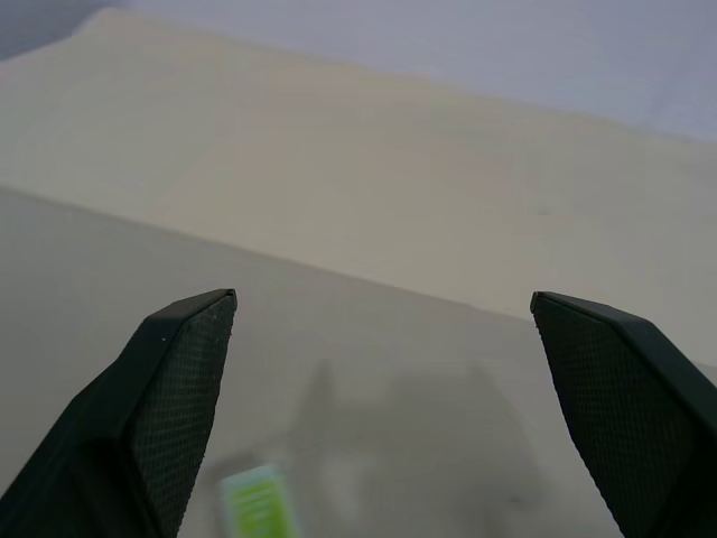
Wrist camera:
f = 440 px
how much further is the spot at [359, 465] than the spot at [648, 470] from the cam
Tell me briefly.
Depth difference is 4.1 inches.
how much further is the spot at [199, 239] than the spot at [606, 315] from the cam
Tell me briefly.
Depth difference is 7.0 inches.
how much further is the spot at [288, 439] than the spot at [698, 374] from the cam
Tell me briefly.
Depth difference is 4.3 inches.
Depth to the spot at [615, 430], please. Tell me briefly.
Close to 2.8 inches.
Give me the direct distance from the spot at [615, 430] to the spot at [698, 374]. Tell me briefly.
Roughly 0.6 inches in a straight line.
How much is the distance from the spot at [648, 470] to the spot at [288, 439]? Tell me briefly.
Somewhere around 5.3 inches.
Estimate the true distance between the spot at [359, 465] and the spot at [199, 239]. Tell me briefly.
Roughly 6.1 inches.
